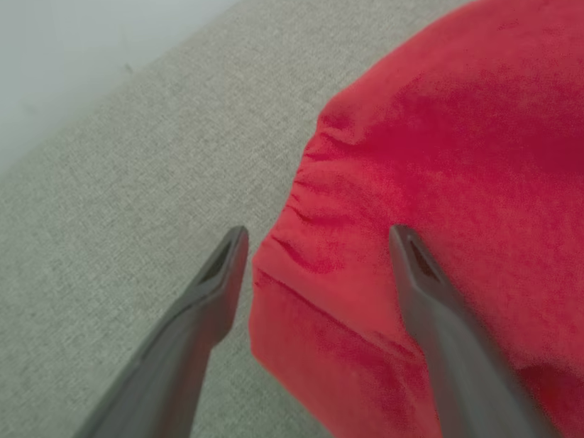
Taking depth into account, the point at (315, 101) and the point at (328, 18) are 8.5 centimeters apart.
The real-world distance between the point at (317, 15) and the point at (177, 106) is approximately 12.1 centimeters.
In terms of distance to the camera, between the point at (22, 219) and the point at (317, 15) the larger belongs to the point at (317, 15).
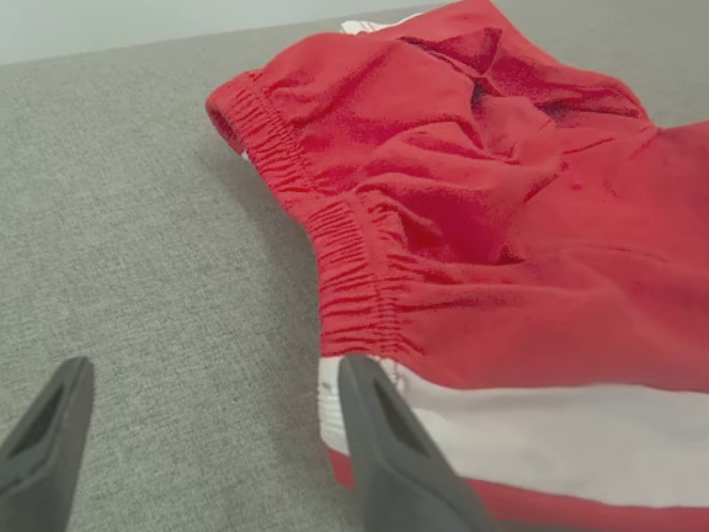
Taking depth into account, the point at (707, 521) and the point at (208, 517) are 13.5 centimeters apart.
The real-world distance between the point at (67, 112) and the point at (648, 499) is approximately 27.7 centimeters.
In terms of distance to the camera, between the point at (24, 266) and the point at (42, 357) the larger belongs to the point at (24, 266).
